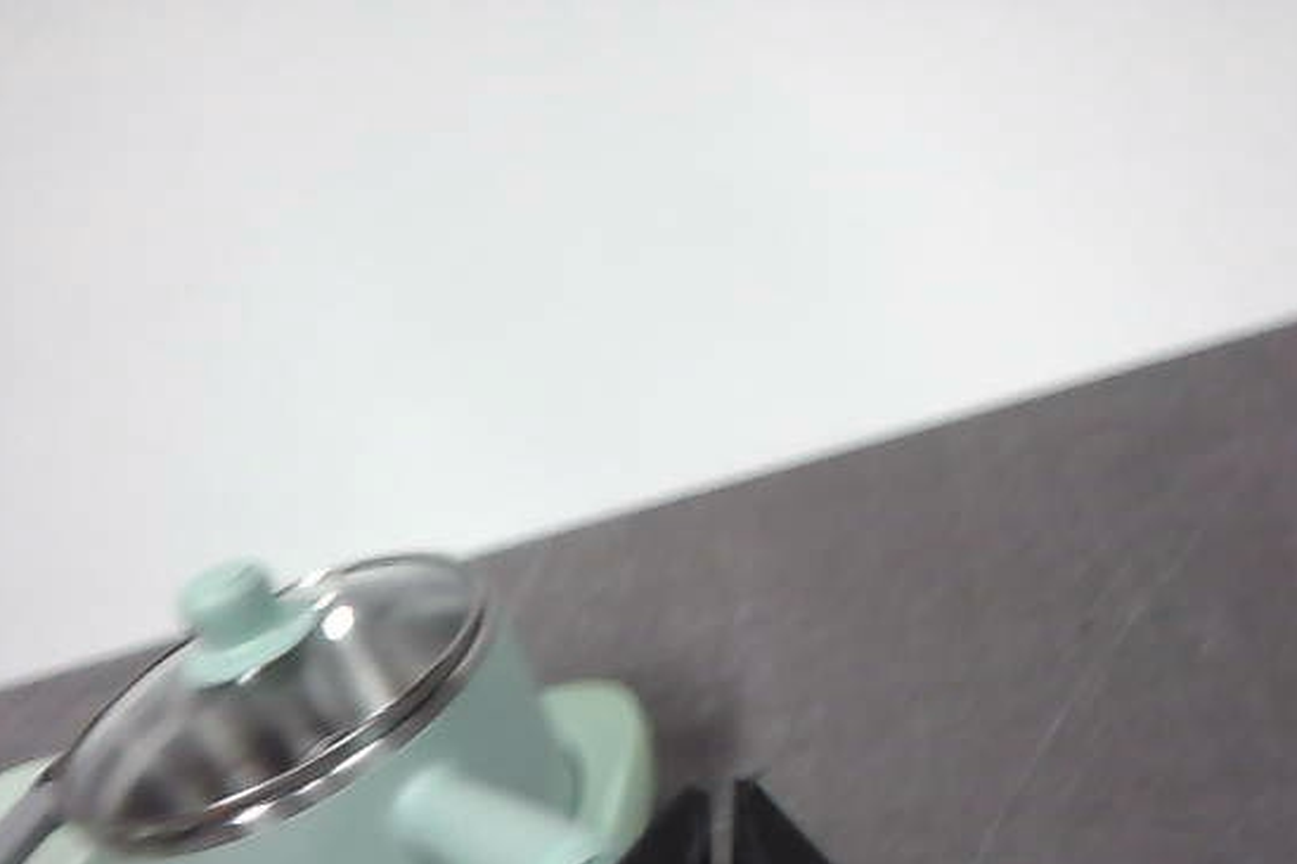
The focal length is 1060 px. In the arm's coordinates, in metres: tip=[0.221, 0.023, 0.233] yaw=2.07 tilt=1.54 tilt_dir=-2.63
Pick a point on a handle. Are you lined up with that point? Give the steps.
Handle: pixel (524, 858)
Spot straight below the gripper: below the image
Offset right in the image: about -0.088 m
Offset up in the image: about 0.128 m
Image right, in the arm's axes = (cos(yaw), sin(yaw)) = (cos(2.07), sin(2.07)) = (-0.479, 0.878)
Image up, in the arm's axes = (-sin(yaw), cos(yaw)) = (-0.878, -0.479)
Move = offset right * image right + offset up * image up = -0.088 * (-0.479, 0.878) + 0.128 * (-0.878, -0.479) = (-0.070, -0.139) m
Goal = tip + move = (0.221, 0.023) + (-0.070, -0.139) = (0.151, -0.116) m
Length of the move = sqrt((-0.070)^2 + (-0.139)^2) = 0.156 m
Lined up (within 0.02 m)? 0.156 >= 0.02, so no
